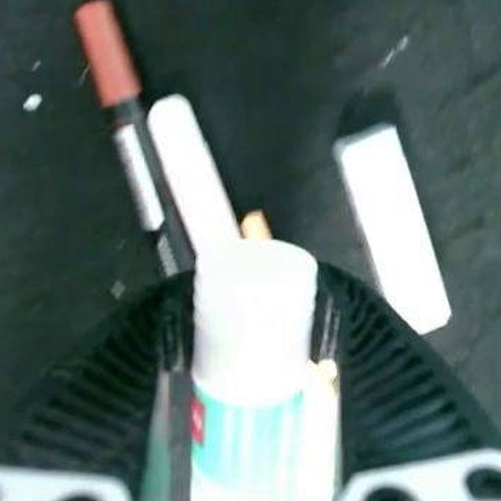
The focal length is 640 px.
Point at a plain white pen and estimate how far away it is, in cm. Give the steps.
Location: (191, 173)
Edges: (168, 180), (214, 162)
Span in pixels = sqrt((214 - 168)**2 + (180 - 162)**2) = 49 px
Real span ~ 1.5 cm
Depth = focal length * real span / span in pixels = 640 * 1.5 / 49 = 19.6 cm
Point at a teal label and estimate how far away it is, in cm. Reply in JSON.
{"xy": [240, 423], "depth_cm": 12.0}
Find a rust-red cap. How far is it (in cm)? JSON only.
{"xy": [109, 54], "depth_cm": 18.3}
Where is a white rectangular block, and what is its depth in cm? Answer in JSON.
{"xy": [393, 223], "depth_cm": 20.1}
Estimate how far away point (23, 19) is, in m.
0.18
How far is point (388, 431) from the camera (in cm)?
8.9
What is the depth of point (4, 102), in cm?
18.9
